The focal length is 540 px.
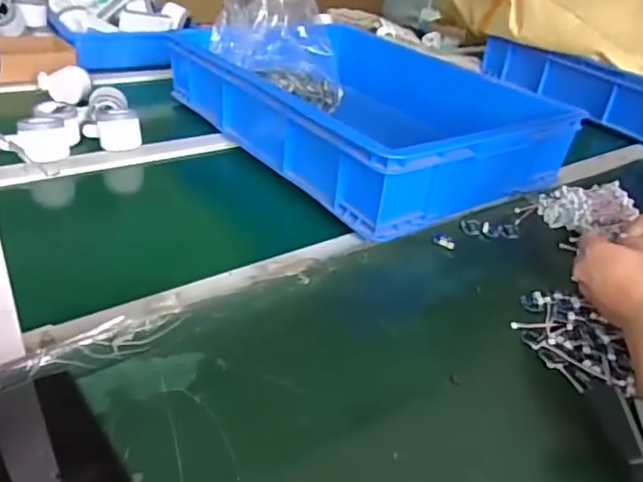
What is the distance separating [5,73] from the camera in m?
1.018

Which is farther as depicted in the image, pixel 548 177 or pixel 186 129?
pixel 186 129

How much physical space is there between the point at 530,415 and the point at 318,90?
677mm

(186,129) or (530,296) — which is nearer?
(530,296)

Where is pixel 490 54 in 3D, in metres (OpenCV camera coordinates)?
(0.413, -0.456, 1.306)

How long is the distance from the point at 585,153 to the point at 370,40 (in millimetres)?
509

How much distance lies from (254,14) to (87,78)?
305mm

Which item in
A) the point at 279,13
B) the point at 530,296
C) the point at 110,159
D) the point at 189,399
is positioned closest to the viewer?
the point at 189,399

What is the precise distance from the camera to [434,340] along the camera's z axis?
1.733ft

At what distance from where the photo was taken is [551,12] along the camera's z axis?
1.119 meters

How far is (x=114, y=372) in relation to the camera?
17.53 inches

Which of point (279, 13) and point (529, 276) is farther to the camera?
point (279, 13)

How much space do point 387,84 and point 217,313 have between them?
28.54 inches

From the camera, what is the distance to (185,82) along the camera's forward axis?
93.1 cm

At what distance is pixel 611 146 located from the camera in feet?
3.556

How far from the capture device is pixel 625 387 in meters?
0.483

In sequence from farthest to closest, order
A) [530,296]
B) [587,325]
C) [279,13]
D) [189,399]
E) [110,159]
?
[279,13], [110,159], [530,296], [587,325], [189,399]

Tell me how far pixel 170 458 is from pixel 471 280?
1.252ft

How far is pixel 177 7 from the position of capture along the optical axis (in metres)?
1.102

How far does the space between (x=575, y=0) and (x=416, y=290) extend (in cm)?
93.2

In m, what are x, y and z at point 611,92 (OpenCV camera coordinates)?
(0.585, -0.299, 1.079)

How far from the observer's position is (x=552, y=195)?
0.758m

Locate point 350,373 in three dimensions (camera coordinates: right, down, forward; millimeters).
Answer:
(25, 114, 463)
